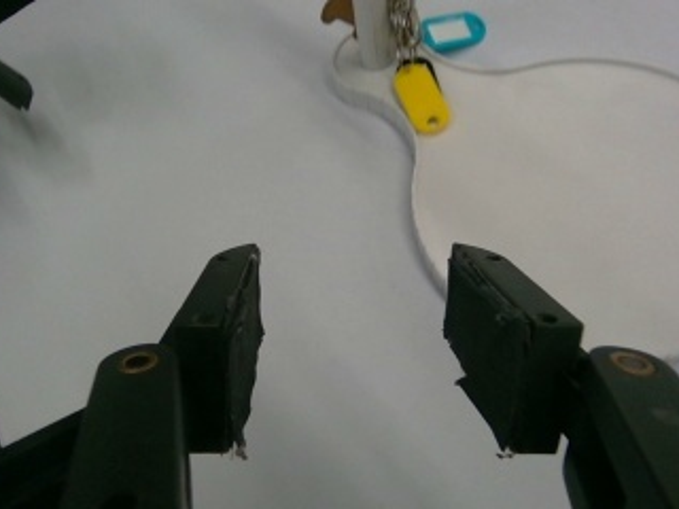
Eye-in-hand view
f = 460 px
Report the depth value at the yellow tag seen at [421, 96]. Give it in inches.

11

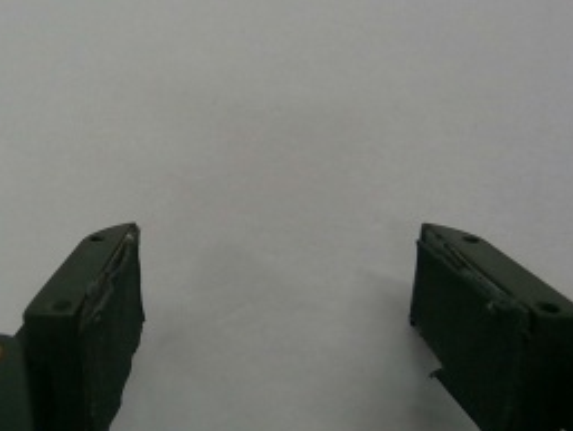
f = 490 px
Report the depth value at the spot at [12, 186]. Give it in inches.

5

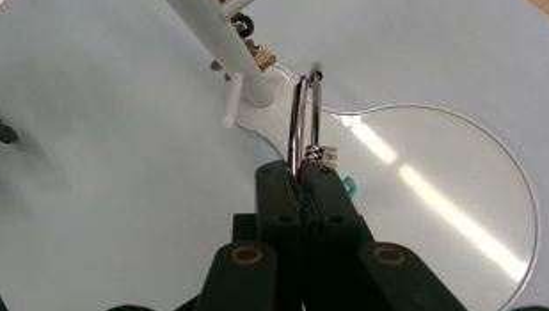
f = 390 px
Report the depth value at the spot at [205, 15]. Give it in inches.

7

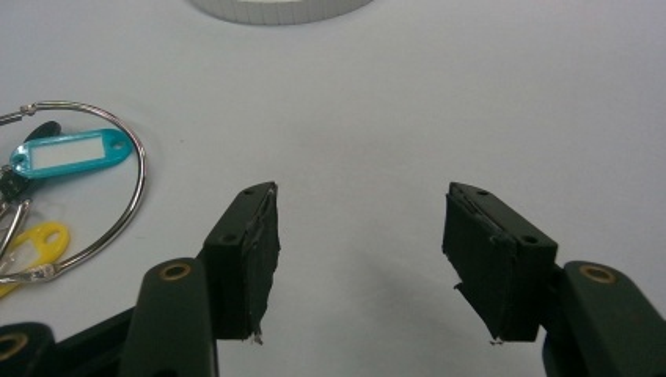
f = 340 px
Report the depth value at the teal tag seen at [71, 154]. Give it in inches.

6

